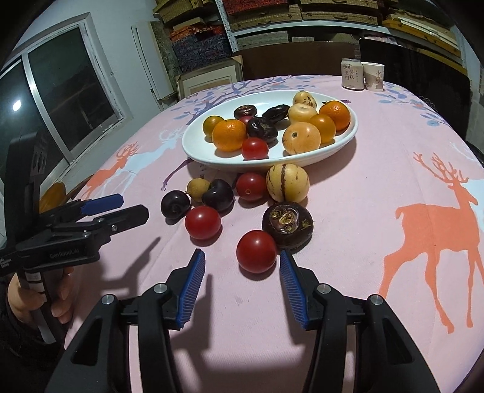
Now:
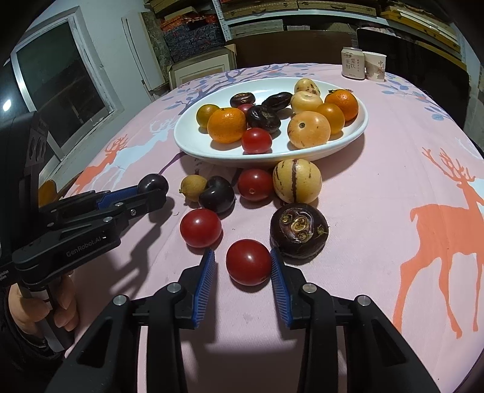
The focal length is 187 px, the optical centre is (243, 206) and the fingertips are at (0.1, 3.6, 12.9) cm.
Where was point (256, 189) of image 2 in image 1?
[251, 189]
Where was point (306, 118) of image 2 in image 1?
[298, 129]
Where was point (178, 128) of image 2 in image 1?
[185, 137]
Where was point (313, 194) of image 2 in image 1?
[300, 193]
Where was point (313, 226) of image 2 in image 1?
[299, 220]
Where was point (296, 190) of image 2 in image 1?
[285, 190]
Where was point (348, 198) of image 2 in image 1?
[335, 198]
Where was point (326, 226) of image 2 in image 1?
[311, 220]
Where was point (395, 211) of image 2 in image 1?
[380, 209]
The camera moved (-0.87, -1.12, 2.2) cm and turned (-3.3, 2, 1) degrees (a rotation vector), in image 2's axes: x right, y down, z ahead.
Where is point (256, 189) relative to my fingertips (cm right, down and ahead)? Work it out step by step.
Match in image 1: (251, 189)
Lens distortion: small
With the camera's turn undone = (251, 189) rotated by (3.3, -2, -1) degrees = (244, 178)
Disparity in x = 244 - 256 = -12 px
Pixels from centre = 244 - 243 = 1 px
Depth = (focal length * move right - pixels from centre * move ahead) / disparity = (187 * (-0.87) - 1 * 2.2) / (-12) = (-162.69 - 2.2) / (-12) = -164.89 / (-12) = 13.7 cm
Right of the camera = (x - centre x) * depth / focal length = (256 - 243) * 13.7 / 187 = 1.0 cm
Down from the camera = (y - centre y) * depth / focal length = (189 - 206) * 13.7 / 187 = -1.2 cm
From the fingertips = (right, down, depth) - fingertips = (1.0, -1.2, 13.7) - (0.1, 3.6, 12.9) = (0.9, -4.8, 0.8) cm
If I closed now, would that point be between the fingertips? no
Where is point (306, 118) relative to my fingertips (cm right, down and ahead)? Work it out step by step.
Match in image 1: (298, 129)
Lens distortion: too large to triangulate
Estimated depth ~ 15.8 cm
Right of the camera ~ 6.1 cm
Down from the camera ~ -8.4 cm
From the fingertips = (right, down, depth) - fingertips = (6.1, -8.4, 15.8) - (0.1, 3.6, 12.9) = (6.0, -12.0, 2.9) cm
If I closed now, would that point be between the fingertips? no
